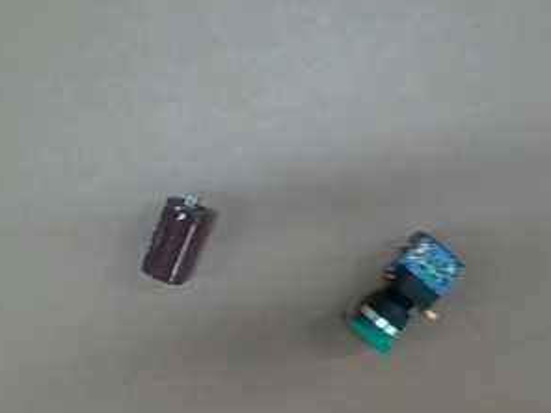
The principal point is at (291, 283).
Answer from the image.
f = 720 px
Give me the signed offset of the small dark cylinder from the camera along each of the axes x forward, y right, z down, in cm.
(45.9, -7.1, -2.7)
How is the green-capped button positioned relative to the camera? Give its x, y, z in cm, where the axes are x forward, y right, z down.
(46.9, 7.3, 1.0)
